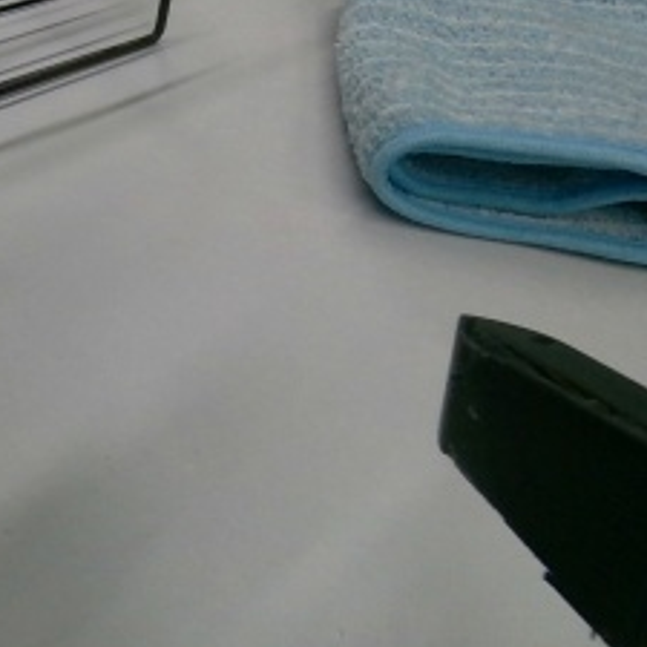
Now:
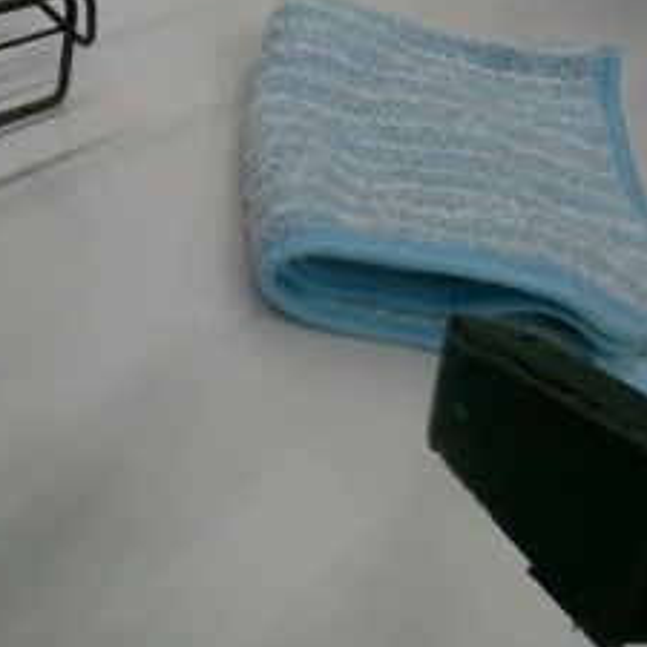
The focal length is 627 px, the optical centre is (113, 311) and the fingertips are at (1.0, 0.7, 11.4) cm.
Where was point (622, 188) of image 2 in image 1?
out of view
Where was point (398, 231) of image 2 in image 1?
[506, 124]
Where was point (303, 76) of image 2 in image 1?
[391, 6]
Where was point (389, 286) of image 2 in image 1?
[493, 186]
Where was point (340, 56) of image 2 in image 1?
out of view
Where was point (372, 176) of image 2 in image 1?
[469, 88]
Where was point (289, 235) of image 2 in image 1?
[401, 130]
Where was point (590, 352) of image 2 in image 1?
out of view
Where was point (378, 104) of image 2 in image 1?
[465, 29]
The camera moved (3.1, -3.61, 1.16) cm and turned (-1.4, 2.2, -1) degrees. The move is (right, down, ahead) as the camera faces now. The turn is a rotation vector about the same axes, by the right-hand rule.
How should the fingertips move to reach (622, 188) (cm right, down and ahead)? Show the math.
In image 1: out of view, so can't triangulate
Depth ~ 22.2 cm
Right of the camera ~ 18.3 cm
Down from the camera ~ -4.4 cm
From the fingertips = (right, down, depth) - fingertips = (18.3, -4.4, 22.2) - (1.0, 0.7, 11.4) = (17.3, -5.1, 10.8) cm
Between the fingers? no
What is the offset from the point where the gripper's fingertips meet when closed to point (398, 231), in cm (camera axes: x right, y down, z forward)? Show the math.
In image 1: (506, 124)
Lens distortion: small
Without the rotation = (506, 124) rotated by (1.4, -2.2, 1) degrees = (479, 118)
Shift in y = 118 - 231 = -113 px
Pixels from centre = 118 - 311 = -193 px
Depth = (focal length * move down - pixels from centre * move ahead) / shift = (627 * (-3.61) - (-193) * 1.16) / (-113) = (-2263.47 - (-223.88)) / (-113) = -2039.59 / (-113) = 18.0 cm
Right of the camera = (x - centre x) * depth / focal length = (398 - 113) * 18.0 / 627 = 8.2 cm
Down from the camera = (y - centre y) * depth / focal length = (231 - 311) * 18.0 / 627 = -2.3 cm
From the fingertips = (right, down, depth) - fingertips = (8.2, -2.3, 18.0) - (1.0, 0.7, 11.4) = (7.2, -3.0, 6.6) cm
Between the fingers? no
